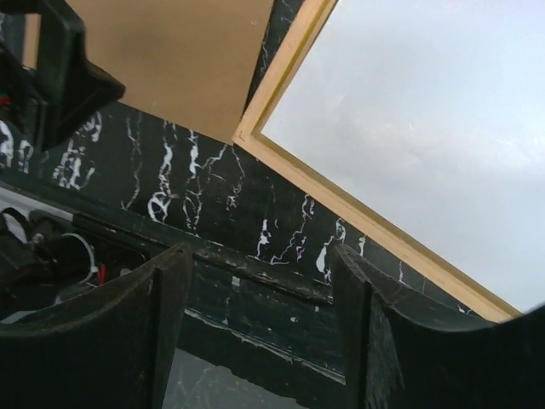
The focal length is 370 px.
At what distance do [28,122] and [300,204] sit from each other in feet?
0.747

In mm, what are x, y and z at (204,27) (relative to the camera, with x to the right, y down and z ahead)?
(-66, -173, 362)

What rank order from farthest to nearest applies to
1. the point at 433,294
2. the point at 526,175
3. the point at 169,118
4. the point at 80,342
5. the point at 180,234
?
the point at 180,234 → the point at 169,118 → the point at 433,294 → the point at 526,175 → the point at 80,342

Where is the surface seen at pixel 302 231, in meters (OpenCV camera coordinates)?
(0.030, 0.027, 0.366)

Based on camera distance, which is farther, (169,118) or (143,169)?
(143,169)

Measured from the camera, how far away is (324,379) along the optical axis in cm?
38.2

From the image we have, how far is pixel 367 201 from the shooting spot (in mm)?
322

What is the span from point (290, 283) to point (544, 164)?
0.244 metres

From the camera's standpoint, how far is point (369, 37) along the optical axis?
0.310 meters

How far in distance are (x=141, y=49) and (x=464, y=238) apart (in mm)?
366

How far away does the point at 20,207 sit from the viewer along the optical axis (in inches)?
20.29

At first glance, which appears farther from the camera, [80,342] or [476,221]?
[476,221]

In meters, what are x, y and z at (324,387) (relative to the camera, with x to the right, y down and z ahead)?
(0.055, 0.192, 0.384)

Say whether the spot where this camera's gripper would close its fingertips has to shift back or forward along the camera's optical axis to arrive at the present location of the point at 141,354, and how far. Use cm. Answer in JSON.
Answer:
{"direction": "back", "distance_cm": 5.6}

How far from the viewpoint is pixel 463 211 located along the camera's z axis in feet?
0.986

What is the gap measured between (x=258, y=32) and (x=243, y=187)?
148 mm

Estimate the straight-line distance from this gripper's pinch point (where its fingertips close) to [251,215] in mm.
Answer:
235

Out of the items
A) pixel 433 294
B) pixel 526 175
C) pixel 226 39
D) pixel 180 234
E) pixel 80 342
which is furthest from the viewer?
pixel 180 234

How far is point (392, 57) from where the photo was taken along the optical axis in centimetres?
30.7

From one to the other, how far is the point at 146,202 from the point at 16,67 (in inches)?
9.21

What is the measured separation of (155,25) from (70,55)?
0.222 metres

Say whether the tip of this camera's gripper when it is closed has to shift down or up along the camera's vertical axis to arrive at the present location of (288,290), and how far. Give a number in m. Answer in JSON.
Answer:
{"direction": "down", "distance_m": 0.070}

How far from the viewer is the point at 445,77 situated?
0.971 ft

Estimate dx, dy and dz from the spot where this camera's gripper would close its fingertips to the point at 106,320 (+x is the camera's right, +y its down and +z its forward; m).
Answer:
(-0.028, 0.005, -0.074)

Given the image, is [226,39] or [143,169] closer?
[226,39]

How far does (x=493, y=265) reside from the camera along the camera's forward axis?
0.297m

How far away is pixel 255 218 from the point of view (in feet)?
1.254
